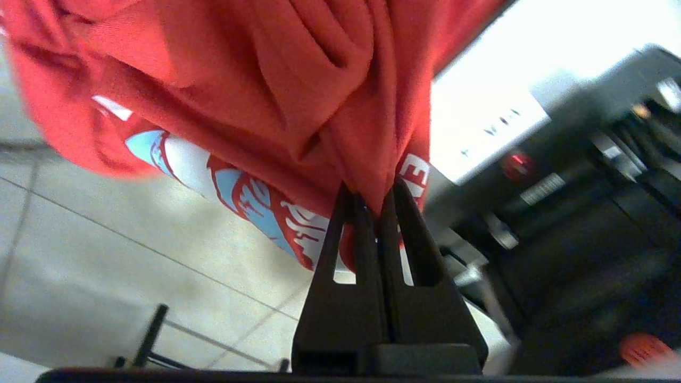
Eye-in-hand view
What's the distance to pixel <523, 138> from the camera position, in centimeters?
About 32.3 centimeters
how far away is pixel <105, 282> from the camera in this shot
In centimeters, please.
About 78.9 centimeters
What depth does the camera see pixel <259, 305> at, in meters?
About 0.852 meters
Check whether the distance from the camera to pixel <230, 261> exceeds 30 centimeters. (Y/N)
Y
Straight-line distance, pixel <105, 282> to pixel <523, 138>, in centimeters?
About 88.7 centimeters
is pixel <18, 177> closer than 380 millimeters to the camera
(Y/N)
N
